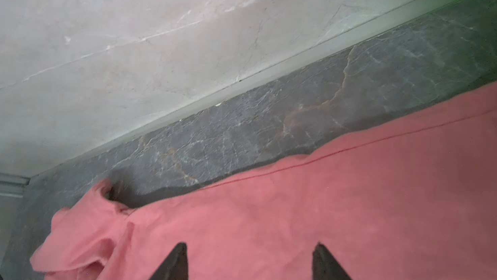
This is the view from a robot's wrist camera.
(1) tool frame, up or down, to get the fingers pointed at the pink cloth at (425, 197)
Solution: down
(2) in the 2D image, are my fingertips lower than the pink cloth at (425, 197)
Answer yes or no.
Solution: yes
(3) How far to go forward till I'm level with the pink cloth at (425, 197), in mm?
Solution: 59
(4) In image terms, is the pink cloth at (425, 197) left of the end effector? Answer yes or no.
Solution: no
